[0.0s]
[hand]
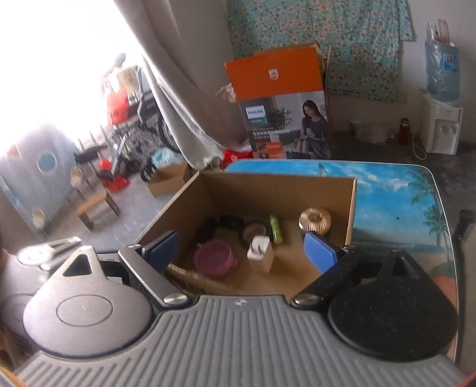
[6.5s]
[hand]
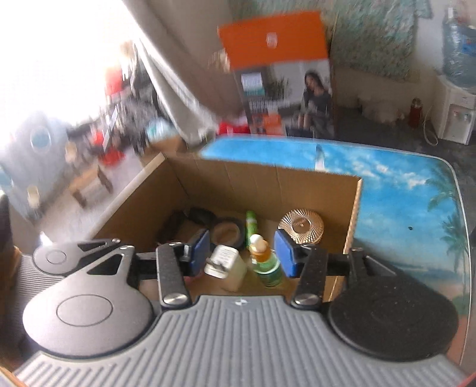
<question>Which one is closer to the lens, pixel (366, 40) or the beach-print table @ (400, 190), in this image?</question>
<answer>The beach-print table @ (400, 190)</answer>
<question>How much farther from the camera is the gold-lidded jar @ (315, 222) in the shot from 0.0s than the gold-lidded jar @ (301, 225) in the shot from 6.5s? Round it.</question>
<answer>9 cm</answer>
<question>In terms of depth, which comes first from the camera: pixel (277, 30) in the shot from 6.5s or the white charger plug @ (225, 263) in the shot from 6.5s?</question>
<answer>The white charger plug @ (225, 263) in the shot from 6.5s</answer>
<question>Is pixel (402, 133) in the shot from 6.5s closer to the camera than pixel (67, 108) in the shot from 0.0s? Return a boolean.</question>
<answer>True</answer>
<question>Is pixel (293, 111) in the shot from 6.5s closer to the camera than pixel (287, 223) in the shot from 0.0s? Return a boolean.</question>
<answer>False</answer>
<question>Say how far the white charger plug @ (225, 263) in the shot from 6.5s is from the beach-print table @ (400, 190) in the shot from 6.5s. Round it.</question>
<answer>32 cm</answer>
